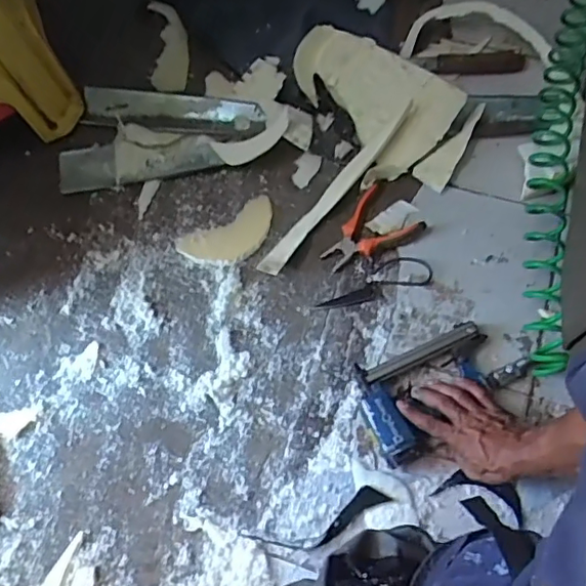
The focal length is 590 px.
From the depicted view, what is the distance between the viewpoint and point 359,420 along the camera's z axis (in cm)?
81.4

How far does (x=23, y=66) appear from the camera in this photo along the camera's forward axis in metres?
0.852

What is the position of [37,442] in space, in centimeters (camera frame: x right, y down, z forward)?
(-35.0, 20.4, 81.2)

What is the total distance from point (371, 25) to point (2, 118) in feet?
2.605

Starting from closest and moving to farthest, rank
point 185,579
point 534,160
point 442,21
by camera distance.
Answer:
point 185,579 → point 534,160 → point 442,21

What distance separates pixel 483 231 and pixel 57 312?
65.7 centimetres

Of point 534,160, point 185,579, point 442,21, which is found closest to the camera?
point 185,579

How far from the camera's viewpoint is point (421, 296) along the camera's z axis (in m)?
0.879

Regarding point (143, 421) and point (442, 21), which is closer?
point (143, 421)

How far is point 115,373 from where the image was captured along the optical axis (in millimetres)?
843

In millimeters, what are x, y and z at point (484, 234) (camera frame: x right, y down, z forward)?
(295, -91, 917)

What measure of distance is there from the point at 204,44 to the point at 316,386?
612 millimetres

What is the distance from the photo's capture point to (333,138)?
985 mm

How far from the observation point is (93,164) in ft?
3.147

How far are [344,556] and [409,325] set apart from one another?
0.404 metres

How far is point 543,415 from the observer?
813mm

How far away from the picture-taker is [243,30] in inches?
38.70

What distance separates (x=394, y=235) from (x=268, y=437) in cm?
35.9

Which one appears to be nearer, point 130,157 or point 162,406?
point 162,406

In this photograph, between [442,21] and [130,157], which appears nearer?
[130,157]

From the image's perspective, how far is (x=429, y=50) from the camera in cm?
110.5

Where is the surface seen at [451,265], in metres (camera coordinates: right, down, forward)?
(0.240, -0.041, 0.901)

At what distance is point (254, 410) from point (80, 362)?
0.261 m
